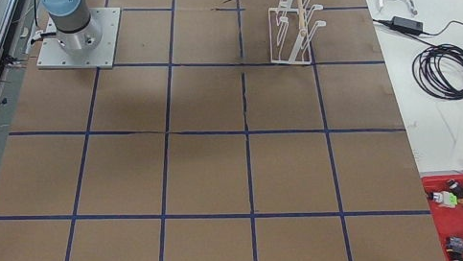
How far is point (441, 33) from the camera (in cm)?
132.4
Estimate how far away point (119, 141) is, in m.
1.051
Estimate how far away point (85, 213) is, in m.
0.953
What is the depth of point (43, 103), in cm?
111.5
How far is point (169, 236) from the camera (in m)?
0.921
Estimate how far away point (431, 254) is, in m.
0.890
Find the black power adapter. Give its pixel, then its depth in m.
(401, 23), 1.329 m
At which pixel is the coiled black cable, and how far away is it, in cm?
(444, 71), 123.0 cm
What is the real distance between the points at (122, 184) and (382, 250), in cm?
70.1
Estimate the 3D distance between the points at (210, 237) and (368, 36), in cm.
84.6
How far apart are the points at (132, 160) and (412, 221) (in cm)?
77.2
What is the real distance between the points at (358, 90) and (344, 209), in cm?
37.8
